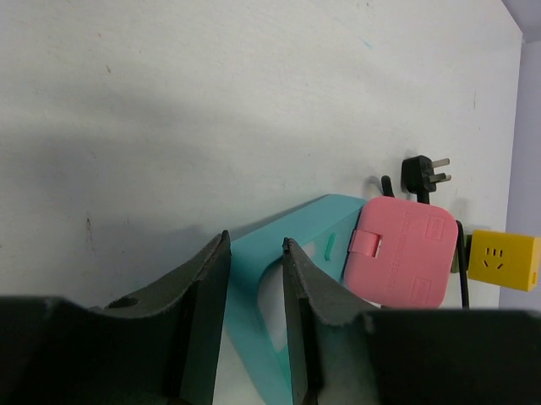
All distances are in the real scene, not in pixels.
**how far away is point [202, 89] from point [87, 182]**
around 7.2 cm

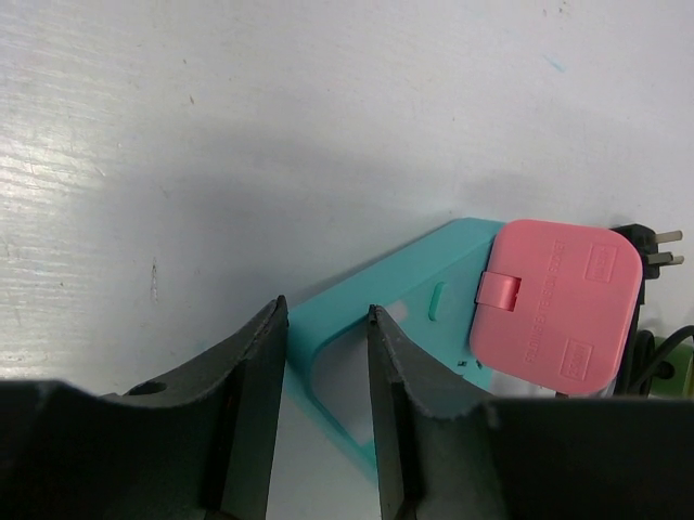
**how far away is point [491, 41] from point [141, 285]**
around 20.7 cm

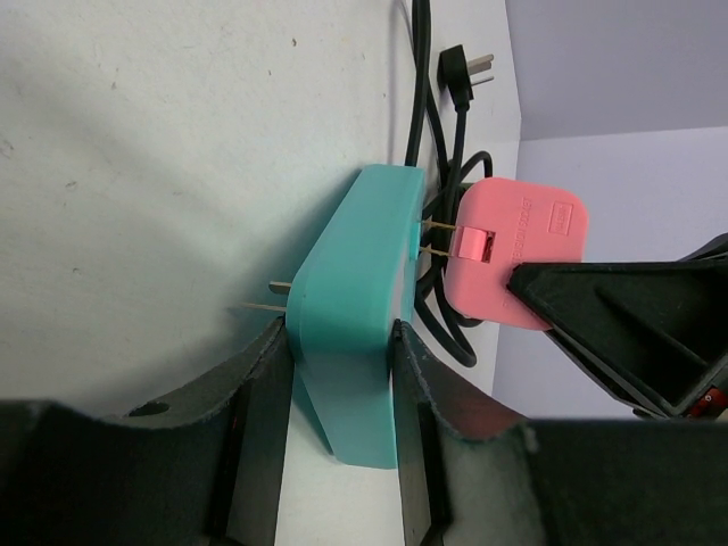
**how far away is point [477, 208] from point [345, 74]**
around 9.1 cm

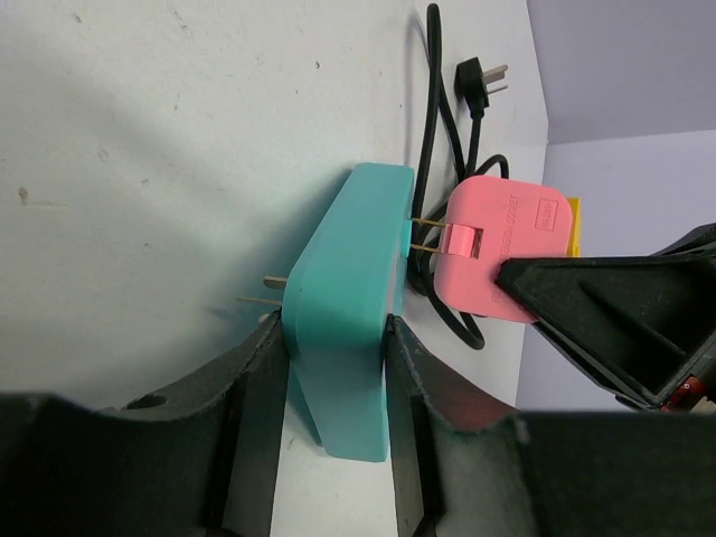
**how far away is point [593, 351] from point [694, 88]**
around 68.7 cm

